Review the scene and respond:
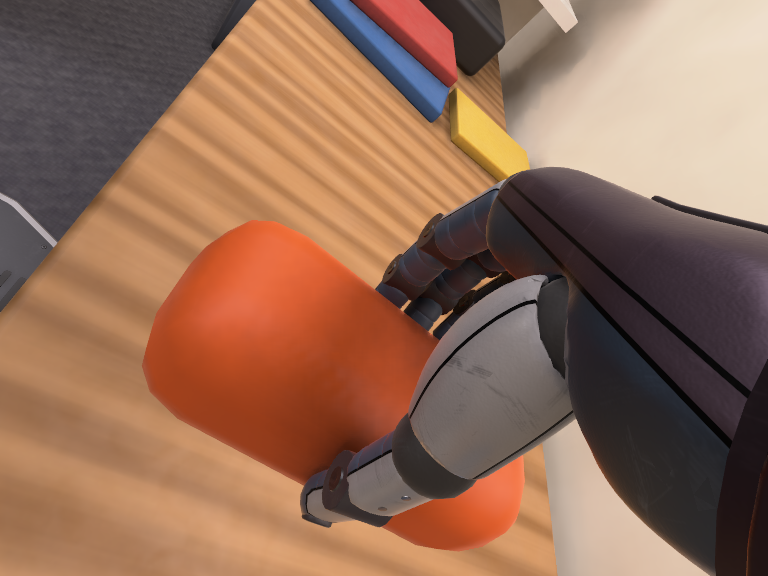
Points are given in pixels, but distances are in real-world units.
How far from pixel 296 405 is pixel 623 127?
936mm

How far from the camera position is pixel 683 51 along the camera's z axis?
85.0 centimetres

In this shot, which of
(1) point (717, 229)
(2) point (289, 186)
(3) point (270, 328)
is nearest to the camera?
(1) point (717, 229)

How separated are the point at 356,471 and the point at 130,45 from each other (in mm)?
1785

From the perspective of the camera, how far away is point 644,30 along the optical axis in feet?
3.19

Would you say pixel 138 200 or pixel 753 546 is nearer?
pixel 753 546

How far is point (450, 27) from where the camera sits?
0.99 meters

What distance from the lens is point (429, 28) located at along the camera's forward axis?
0.89 m

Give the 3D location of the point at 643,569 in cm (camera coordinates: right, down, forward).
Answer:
(26.6, 28.9, 49.6)

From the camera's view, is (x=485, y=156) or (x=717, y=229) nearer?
(x=717, y=229)

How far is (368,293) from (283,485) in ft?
0.85

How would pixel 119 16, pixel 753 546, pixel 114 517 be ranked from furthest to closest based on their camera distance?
pixel 119 16
pixel 114 517
pixel 753 546

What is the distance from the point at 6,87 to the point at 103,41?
1.225 feet

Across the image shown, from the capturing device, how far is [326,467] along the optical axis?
0.418ft

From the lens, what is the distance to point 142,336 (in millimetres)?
333

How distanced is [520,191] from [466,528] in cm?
10.1

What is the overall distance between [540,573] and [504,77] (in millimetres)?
1280

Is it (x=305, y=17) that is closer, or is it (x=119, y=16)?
(x=305, y=17)

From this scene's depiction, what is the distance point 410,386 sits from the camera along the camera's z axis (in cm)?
13.6

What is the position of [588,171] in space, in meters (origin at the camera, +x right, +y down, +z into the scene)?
(0.375, -0.213, 0.885)

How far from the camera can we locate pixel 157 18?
5.385ft

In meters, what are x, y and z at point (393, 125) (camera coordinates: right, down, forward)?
(0.014, -0.246, 0.731)

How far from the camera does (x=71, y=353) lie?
0.983ft
